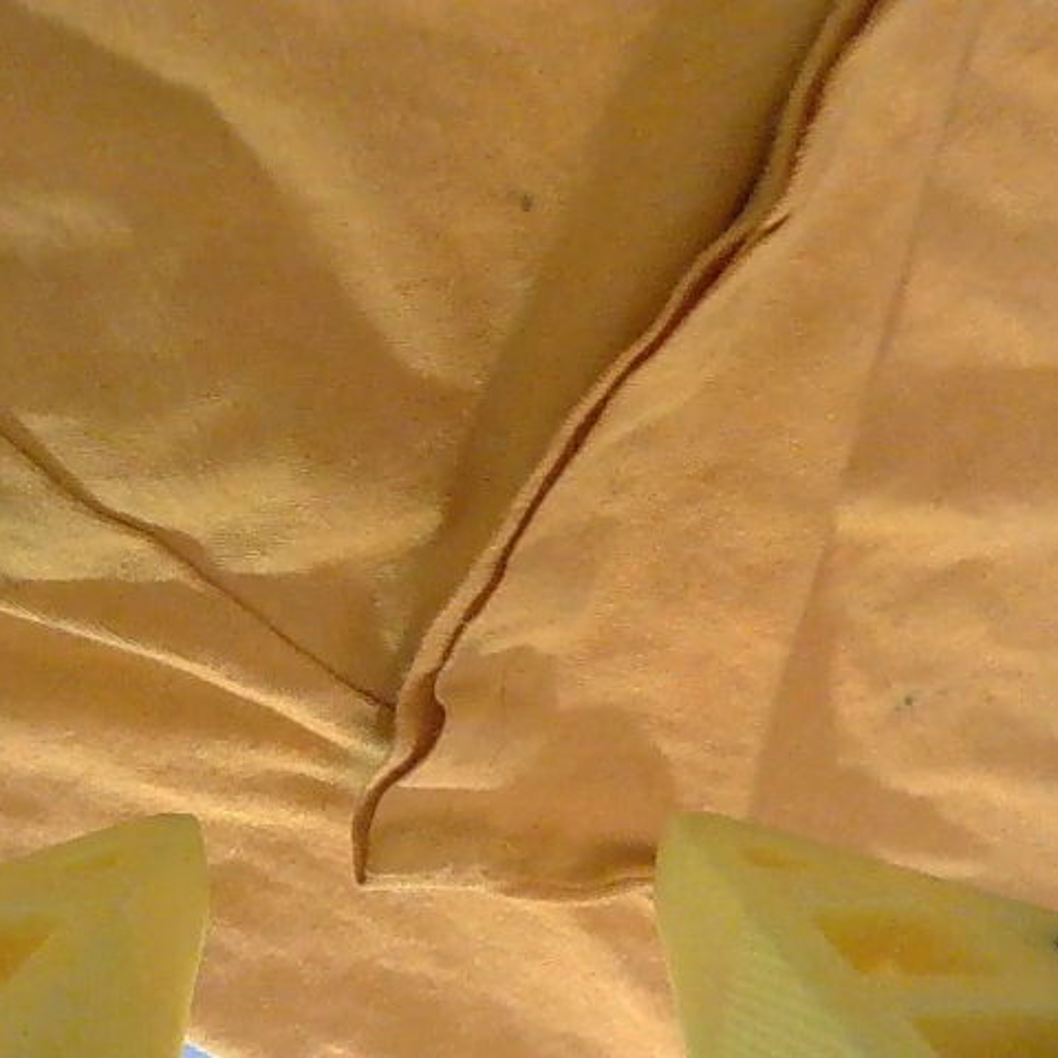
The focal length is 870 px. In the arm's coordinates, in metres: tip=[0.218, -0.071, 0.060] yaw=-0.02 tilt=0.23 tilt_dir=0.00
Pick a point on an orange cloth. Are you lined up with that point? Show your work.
Orange cloth: at (428, 446)
Going straight down, the gripper lands at: (365, 654)
Offset right in the picture: about 0.009 m
Offset up in the picture: about 0.032 m
Picture right, in the arm's axes = (cos(yaw), sin(yaw)) = (cos(-0.02), sin(-0.02)) = (1.000, -0.020)
Picture up, in the arm's axes = (-sin(yaw), cos(yaw)) = (0.020, 1.000)
Move = offset right * picture right + offset up * picture up = 0.009 * (1.000, -0.020) + 0.032 * (0.020, 1.000) = (0.010, 0.032) m
New position = tip + move = (0.218, -0.071) + (0.010, 0.032) = (0.228, -0.039) m
Distance to move = sqrt(0.010^2 + 0.032^2) = 0.034 m
Lined up (within 0.02 m)? 0.034 >= 0.02, so no
